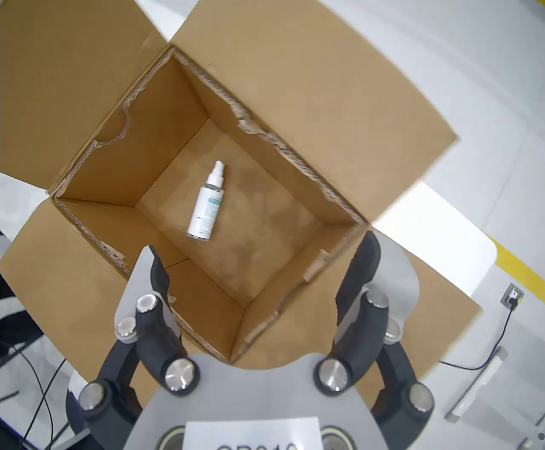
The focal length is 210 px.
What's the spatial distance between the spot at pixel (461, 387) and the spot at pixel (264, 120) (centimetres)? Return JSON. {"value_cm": 154.2}
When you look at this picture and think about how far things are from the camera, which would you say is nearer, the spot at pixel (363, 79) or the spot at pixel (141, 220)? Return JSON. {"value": "spot at pixel (363, 79)"}
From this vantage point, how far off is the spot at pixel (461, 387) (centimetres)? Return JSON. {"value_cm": 93.4}
